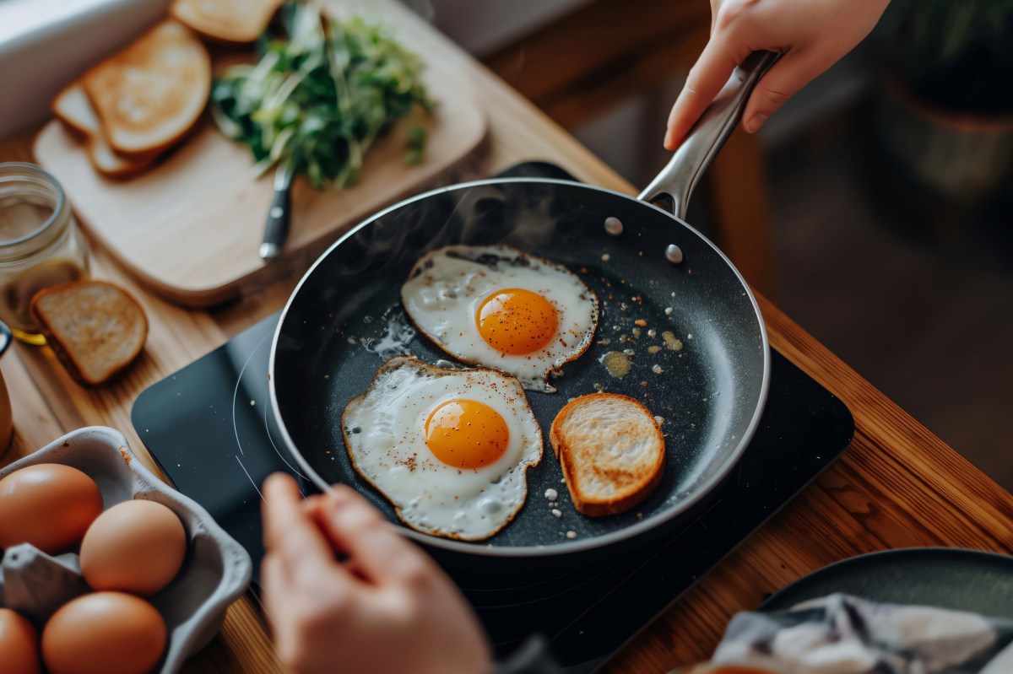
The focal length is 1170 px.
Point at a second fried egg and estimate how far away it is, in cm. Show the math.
Location: (445, 445)
Edges: (358, 396), (526, 492)
Size in the image = sqrt((526 - 358)**2 + (492 - 396)**2) = 193 px
True size ~ 10.9 cm
Depth = focal length * true size / size in the image = 1170 * 10.9 / 193 = 66.1 cm
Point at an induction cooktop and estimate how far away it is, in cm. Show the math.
Location: (507, 598)
Edges: (148, 446), (755, 527)
Size in the image = sqrt((755 - 148)**2 + (527 - 446)**2) = 612 px
True size ~ 33.1 cm
Depth = focal length * true size / size in the image = 1170 * 33.1 / 612 = 63.3 cm
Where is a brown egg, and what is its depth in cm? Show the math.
Location: (103, 636)
Edges: (42, 642), (164, 629)
Size in the image = sqrt((164 - 42)**2 + (642 - 629)**2) = 123 px
True size ~ 5.5 cm
Depth = focal length * true size / size in the image = 1170 * 5.5 / 123 = 52.3 cm
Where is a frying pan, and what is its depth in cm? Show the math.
Location: (629, 295)
Edges: (273, 360), (755, 308)
Size in the image = sqrt((755 - 273)**2 + (360 - 308)**2) = 485 px
True size ~ 28.9 cm
Depth = focal length * true size / size in the image = 1170 * 28.9 / 485 = 69.7 cm
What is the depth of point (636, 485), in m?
0.62
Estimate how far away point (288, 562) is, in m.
0.45
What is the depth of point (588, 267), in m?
0.75
